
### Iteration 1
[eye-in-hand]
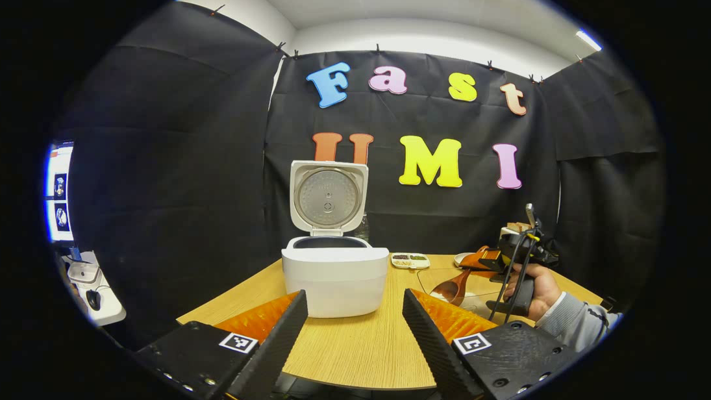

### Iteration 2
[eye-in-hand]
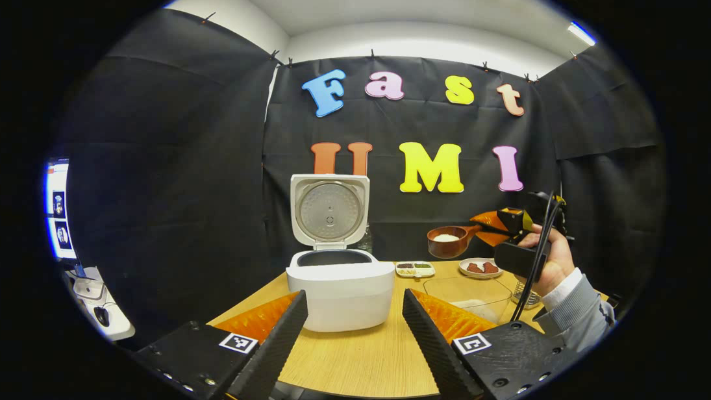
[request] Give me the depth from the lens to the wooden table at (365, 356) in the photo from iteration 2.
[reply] 294 mm.
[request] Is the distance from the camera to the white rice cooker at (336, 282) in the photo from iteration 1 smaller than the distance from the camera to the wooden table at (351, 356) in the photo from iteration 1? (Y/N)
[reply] N.
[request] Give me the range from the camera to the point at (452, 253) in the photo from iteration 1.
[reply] 987 mm.
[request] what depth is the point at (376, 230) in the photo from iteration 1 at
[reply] 1028 mm.
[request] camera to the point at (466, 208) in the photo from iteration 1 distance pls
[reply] 971 mm.
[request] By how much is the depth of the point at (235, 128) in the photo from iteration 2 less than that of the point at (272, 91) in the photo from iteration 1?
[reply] 189 mm.
